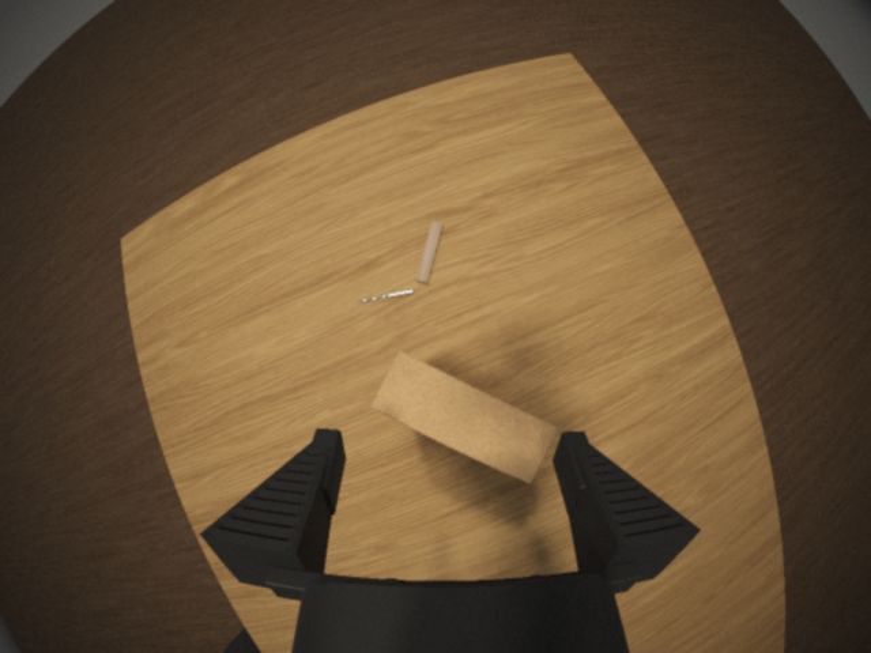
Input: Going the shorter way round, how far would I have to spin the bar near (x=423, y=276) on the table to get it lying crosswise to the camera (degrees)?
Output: 76°
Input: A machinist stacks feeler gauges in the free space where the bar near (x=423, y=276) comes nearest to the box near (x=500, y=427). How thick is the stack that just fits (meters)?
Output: 0.085 meters
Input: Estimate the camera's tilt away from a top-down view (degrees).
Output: 8°
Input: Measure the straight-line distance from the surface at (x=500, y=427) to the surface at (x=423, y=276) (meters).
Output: 0.231 meters
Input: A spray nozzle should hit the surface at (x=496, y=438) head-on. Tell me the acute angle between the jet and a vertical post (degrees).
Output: 0°
